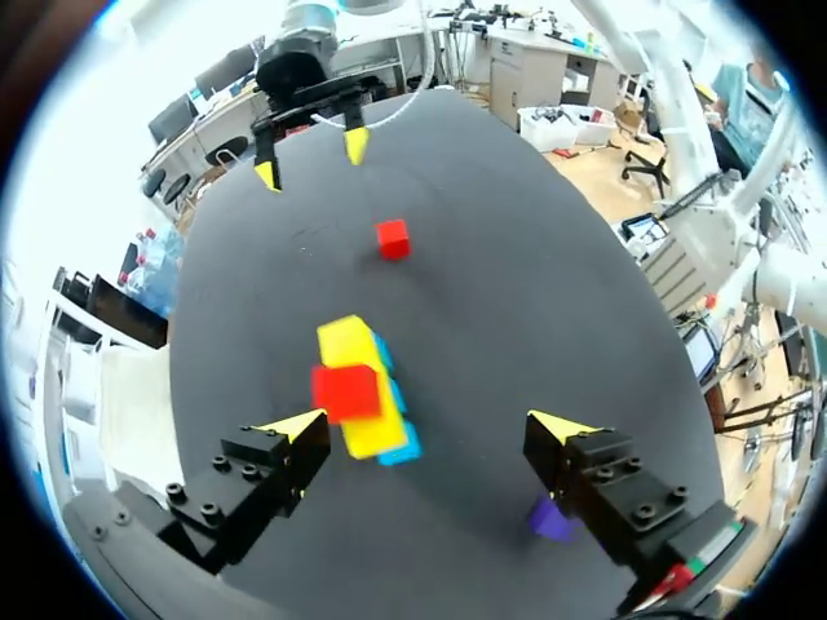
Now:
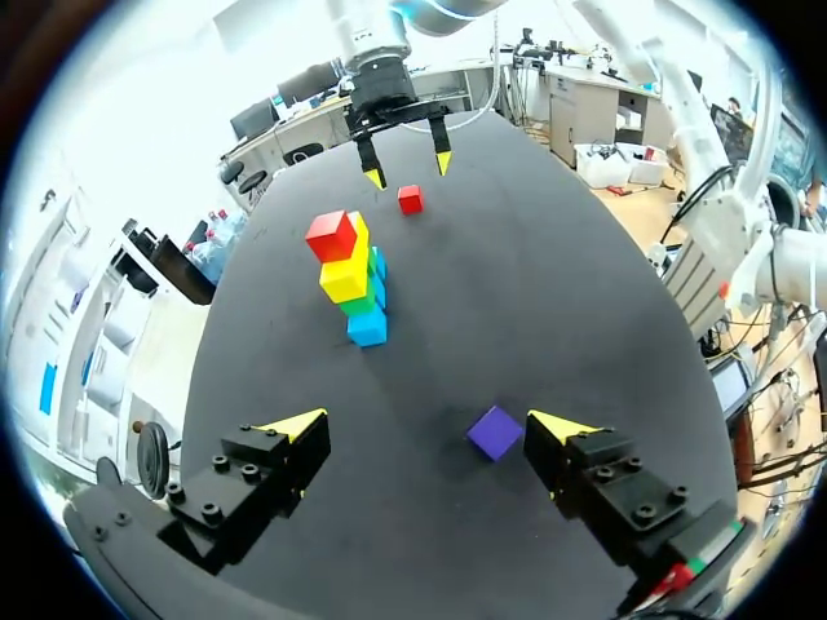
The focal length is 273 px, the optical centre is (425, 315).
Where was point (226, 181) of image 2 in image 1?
[150, 194]
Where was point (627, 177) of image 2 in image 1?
[574, 139]
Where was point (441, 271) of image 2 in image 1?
[463, 352]
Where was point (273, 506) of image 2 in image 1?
on the gripper
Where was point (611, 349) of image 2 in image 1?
[636, 410]
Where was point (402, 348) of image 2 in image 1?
[445, 458]
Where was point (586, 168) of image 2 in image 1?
[531, 132]
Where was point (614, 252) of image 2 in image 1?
[631, 295]
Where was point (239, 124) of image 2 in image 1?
[157, 127]
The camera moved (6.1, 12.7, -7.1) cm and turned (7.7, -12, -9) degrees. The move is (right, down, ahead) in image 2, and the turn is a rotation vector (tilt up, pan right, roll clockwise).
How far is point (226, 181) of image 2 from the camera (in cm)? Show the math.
Match in image 1: (150, 194)
Lens distortion: too large to triangulate
Depth ~ 174.9 cm
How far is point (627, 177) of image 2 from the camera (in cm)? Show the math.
Match in image 1: (574, 139)
Lens distortion: too large to triangulate
Depth ~ 137.0 cm
